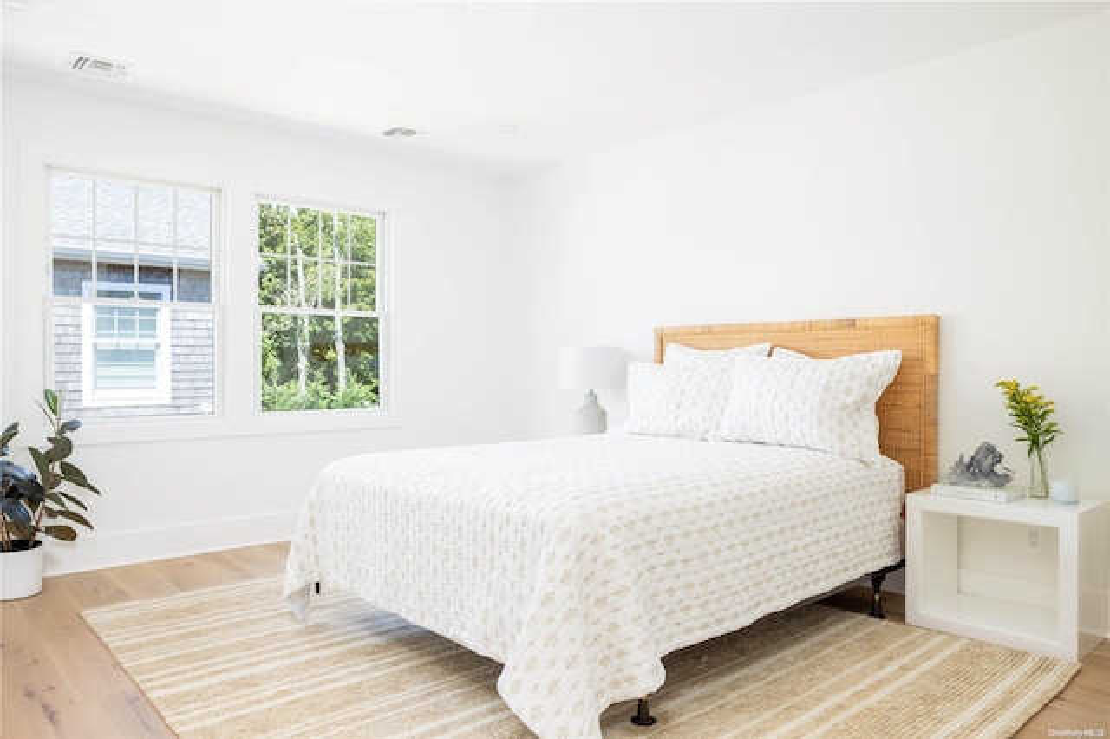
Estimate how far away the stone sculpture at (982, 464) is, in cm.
304.7
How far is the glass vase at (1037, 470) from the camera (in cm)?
302.0
